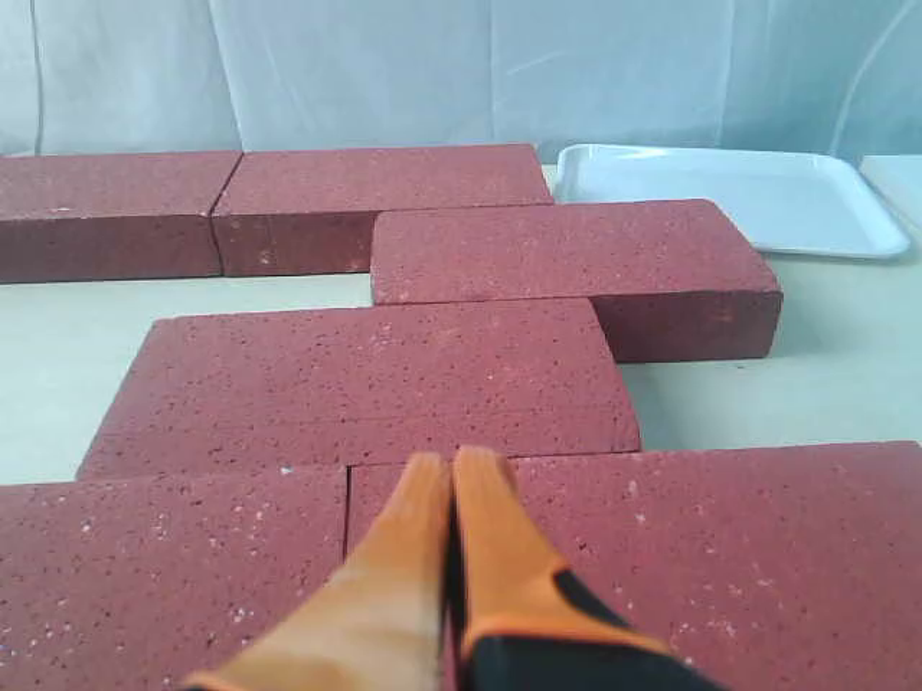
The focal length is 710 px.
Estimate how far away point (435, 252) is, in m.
0.449
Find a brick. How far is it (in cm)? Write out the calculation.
Pixel: (680, 288)
Edges: (374, 292), (774, 276)
Size in pixels = √((774 - 374)² + (292 - 276)²) = 400 px
Physical size ≈ 23.5 cm
Distance = focal length × physical size / size in pixels = 710 × 23.5 / 400 = 41.7 cm
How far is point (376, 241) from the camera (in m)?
0.463
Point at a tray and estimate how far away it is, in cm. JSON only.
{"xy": [793, 202], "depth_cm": 61.3}
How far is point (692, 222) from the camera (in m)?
0.477
